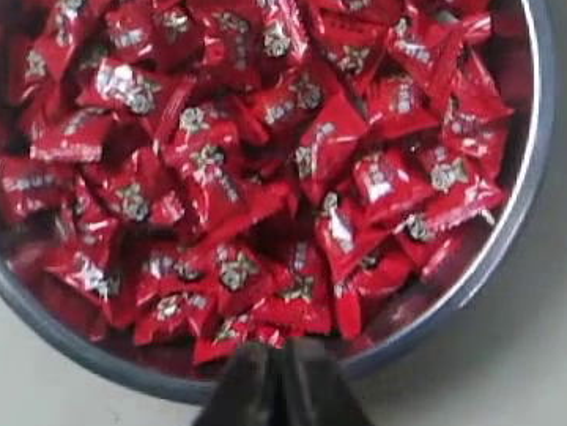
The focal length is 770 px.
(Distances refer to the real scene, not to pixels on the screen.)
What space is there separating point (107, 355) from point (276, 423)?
20.7 centimetres

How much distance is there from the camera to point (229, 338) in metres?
0.295

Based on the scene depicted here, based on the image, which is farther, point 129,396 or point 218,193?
point 129,396

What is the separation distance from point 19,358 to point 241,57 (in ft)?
0.525

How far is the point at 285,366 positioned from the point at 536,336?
217mm

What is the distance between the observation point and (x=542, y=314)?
0.298 m

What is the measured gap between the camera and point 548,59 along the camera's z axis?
0.269 metres

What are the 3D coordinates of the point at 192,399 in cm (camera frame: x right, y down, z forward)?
(-3.2, 6.6, 27.9)

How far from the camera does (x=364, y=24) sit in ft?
0.983

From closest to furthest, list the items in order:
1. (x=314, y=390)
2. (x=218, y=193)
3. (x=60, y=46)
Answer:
(x=314, y=390) < (x=218, y=193) < (x=60, y=46)

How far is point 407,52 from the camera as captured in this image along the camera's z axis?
0.956ft

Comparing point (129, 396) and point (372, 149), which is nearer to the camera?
point (372, 149)

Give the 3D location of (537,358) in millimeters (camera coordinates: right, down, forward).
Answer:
(96, 55, 297)

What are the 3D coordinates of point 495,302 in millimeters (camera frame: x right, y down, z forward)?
(82, 34, 302)

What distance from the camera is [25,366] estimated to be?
1.095 ft

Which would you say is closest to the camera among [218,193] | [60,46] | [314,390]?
[314,390]

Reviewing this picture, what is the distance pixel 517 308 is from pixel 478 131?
0.235 feet

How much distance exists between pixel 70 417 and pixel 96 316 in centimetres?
5.3

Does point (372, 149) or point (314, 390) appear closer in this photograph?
point (314, 390)

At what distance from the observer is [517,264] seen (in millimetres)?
301

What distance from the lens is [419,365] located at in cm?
30.5

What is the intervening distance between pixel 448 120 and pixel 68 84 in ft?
0.506

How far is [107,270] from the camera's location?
0.304 metres
